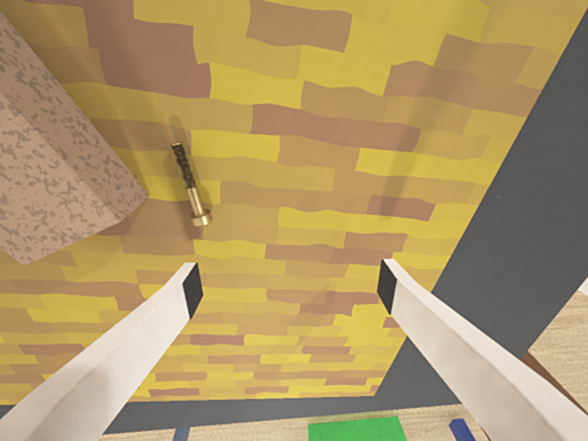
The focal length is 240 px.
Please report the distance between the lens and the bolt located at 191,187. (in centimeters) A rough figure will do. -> It's roughly 13 centimeters from the lens.
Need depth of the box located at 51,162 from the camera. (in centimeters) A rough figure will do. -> 9 centimeters.
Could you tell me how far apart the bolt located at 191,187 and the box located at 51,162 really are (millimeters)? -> That's roughly 52 millimeters.
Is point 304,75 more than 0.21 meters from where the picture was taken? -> No
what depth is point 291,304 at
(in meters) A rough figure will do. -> 0.19 meters from the camera.
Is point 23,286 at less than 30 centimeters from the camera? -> Yes
